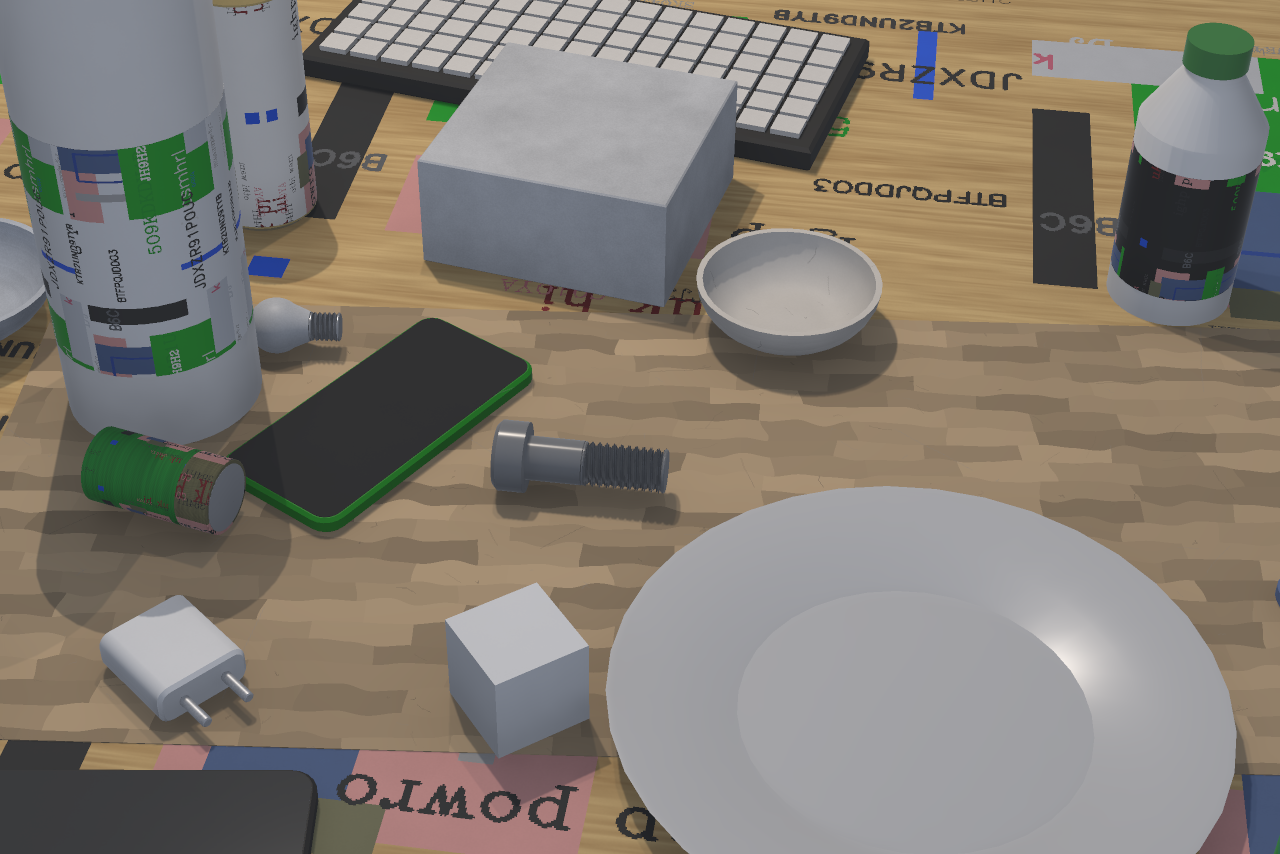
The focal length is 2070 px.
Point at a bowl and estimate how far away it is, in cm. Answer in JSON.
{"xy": [788, 290], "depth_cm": 101.8}
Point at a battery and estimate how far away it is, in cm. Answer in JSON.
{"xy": [163, 480], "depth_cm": 86.6}
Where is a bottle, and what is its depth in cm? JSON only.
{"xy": [1190, 184], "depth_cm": 95.7}
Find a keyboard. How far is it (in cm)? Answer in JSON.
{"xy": [471, 33], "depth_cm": 119.6}
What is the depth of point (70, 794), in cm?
76.1
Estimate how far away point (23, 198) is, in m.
1.083
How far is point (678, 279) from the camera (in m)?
1.031
